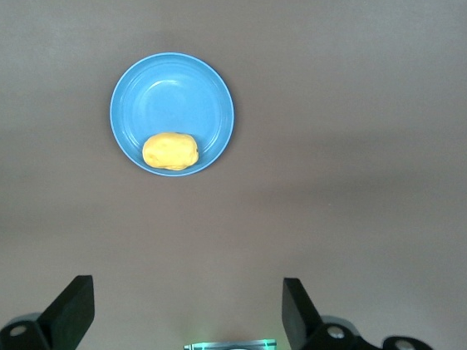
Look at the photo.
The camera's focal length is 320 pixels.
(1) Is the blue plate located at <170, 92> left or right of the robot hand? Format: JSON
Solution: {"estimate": "left"}
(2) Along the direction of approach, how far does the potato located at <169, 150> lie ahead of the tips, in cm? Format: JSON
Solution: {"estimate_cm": 34.7}
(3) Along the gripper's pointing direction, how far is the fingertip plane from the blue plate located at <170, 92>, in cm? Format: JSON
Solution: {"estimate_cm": 38.0}
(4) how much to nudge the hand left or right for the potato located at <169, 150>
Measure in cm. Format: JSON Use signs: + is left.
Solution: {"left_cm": 5.3}
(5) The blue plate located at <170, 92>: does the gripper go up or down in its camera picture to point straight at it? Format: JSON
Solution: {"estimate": "up"}
